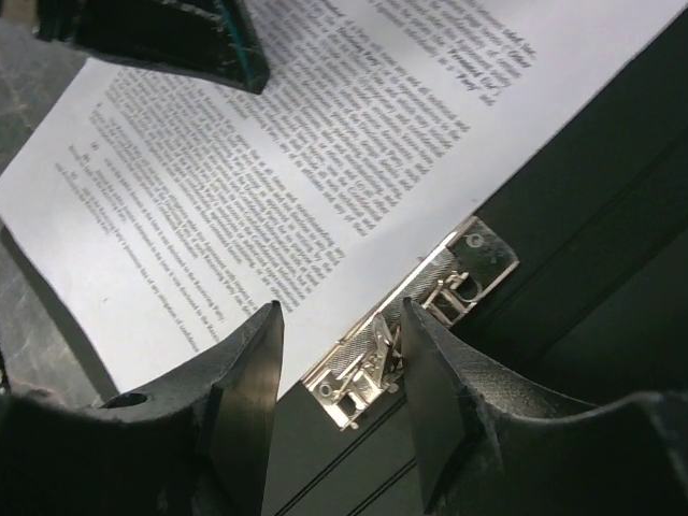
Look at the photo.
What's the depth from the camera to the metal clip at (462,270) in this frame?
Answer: The metal clip at (462,270) has a depth from the camera of 17.5 centimetres.
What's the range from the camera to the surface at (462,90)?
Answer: The surface at (462,90) lies at roughly 17.6 centimetres from the camera.
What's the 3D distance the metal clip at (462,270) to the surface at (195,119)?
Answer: The estimated distance from the surface at (195,119) to the metal clip at (462,270) is 14.7 centimetres.
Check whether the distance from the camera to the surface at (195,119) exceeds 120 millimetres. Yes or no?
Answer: Yes.
